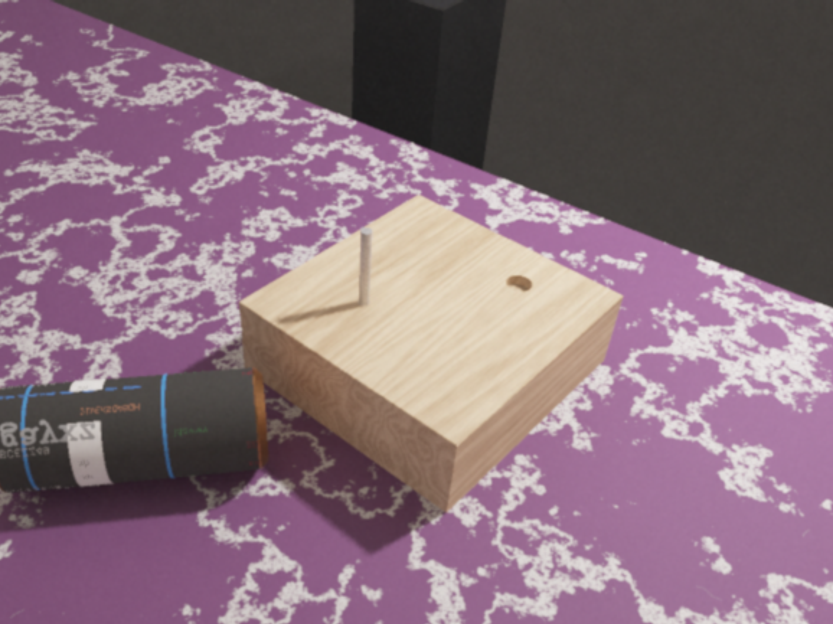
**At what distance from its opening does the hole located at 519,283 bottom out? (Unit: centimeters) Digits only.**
0.7

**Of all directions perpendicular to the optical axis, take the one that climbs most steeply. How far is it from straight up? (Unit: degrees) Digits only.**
40

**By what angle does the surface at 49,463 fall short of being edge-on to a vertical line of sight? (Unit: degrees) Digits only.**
17

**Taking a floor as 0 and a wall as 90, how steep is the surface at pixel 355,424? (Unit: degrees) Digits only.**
90

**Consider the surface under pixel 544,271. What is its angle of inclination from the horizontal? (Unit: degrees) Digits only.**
0

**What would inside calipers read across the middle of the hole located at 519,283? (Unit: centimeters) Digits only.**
1.6

